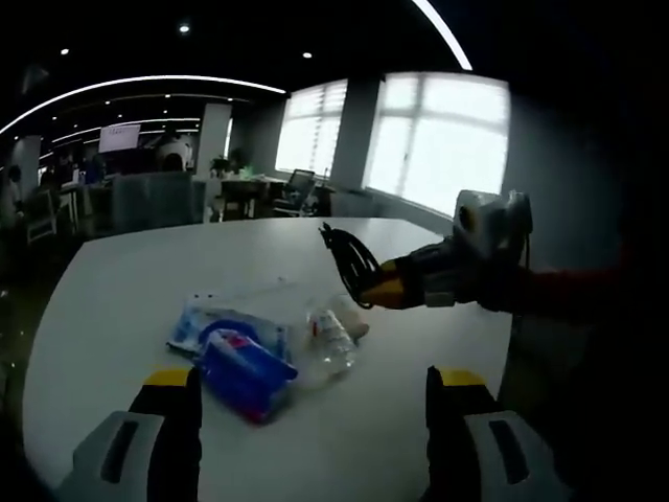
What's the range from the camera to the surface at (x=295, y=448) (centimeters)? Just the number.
20.4
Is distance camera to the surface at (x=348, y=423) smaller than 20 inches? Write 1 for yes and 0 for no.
1
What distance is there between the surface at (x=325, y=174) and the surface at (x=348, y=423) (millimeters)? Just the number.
3240
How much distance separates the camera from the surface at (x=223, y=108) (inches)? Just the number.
152.0
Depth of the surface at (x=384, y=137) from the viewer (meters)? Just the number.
2.312
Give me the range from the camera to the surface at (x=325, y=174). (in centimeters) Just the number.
309.8
